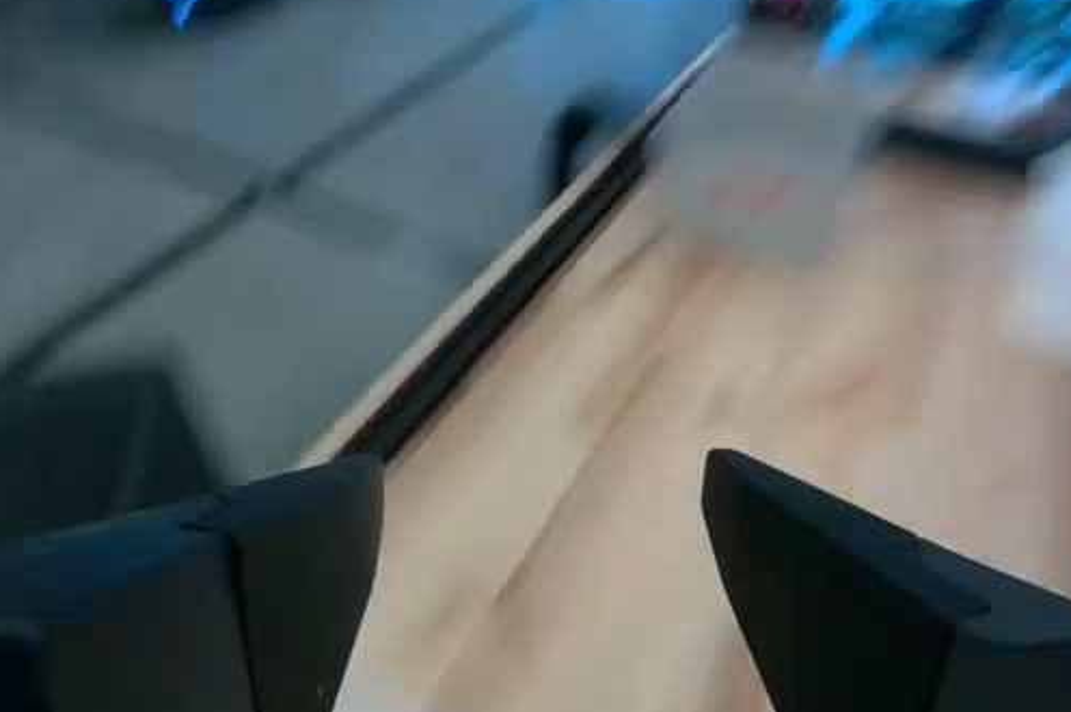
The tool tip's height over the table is 248 millimeters.
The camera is 341 millimeters above the table.
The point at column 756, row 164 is 72 millimeters above the table.
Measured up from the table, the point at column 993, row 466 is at 0 millimeters.
